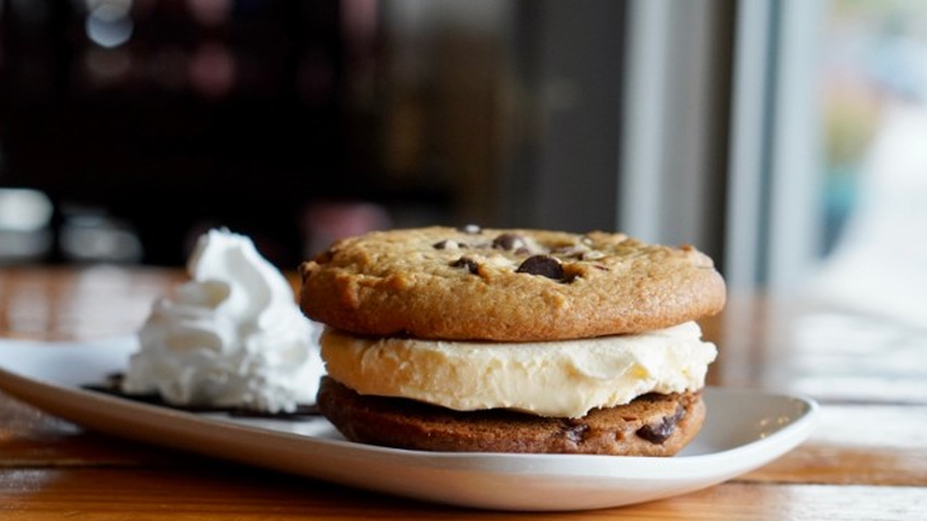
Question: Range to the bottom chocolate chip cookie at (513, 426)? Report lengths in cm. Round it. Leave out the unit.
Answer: 41

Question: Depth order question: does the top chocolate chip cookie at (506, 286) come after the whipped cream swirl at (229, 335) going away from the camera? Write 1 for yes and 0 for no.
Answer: 0

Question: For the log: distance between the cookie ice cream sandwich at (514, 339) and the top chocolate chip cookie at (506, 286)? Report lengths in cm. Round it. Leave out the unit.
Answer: 1

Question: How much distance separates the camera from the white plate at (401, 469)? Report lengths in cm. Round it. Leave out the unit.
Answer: 40

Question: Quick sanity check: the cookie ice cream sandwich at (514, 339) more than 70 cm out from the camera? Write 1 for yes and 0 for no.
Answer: 0

